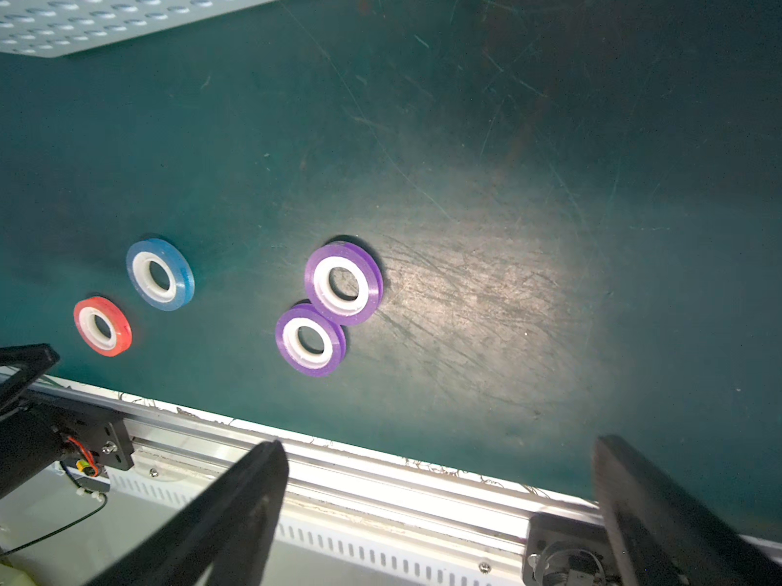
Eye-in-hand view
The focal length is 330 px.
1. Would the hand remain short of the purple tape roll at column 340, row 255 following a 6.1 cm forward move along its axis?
yes
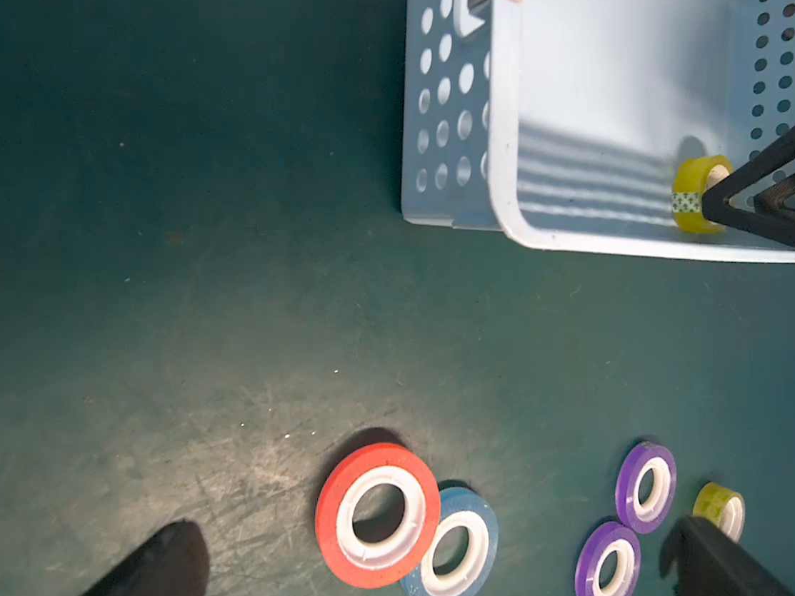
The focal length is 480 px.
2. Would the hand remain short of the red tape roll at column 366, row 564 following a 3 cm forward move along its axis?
yes
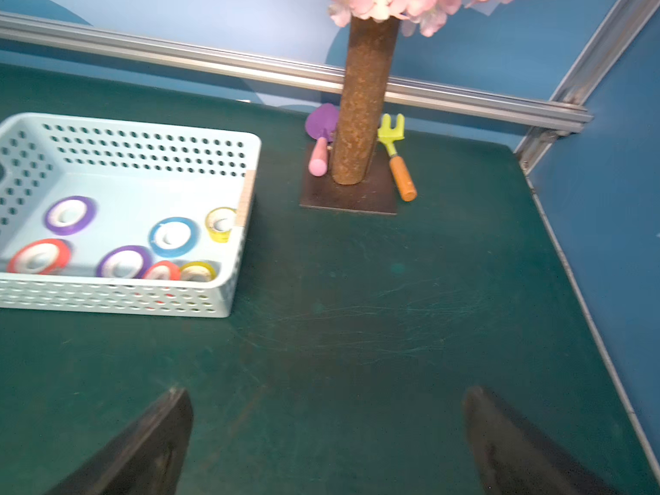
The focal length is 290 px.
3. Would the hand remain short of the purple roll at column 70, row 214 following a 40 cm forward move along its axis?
no
